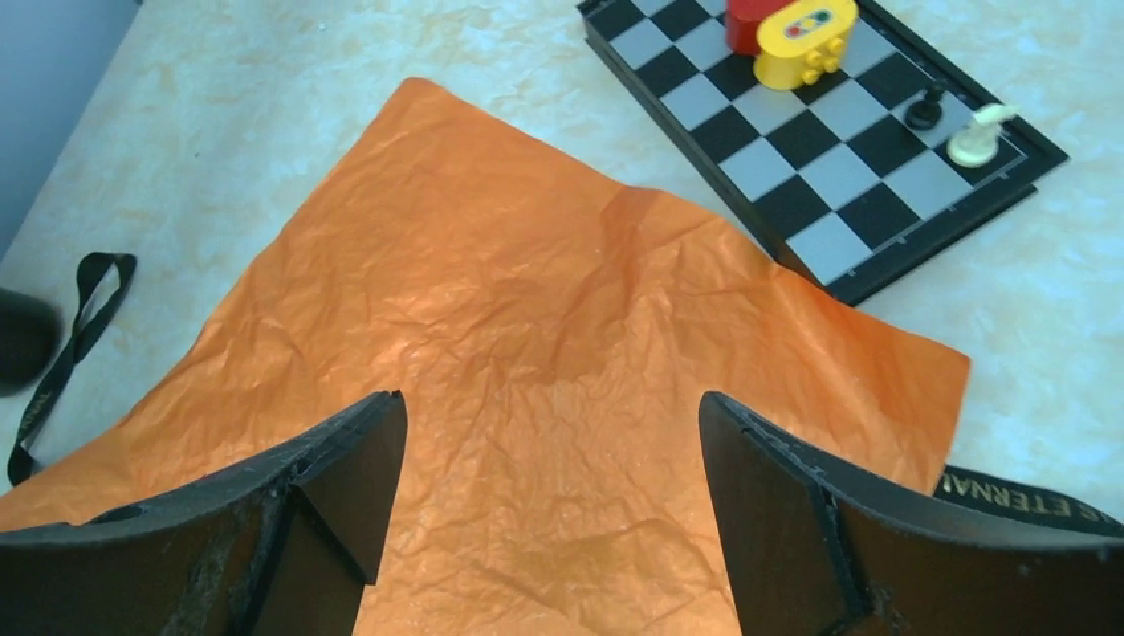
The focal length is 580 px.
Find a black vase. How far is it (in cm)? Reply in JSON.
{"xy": [29, 321], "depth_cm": 51.8}
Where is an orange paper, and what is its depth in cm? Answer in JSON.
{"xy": [513, 288], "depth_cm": 43.4}
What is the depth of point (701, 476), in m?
0.36
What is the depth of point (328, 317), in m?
0.47
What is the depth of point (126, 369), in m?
0.51
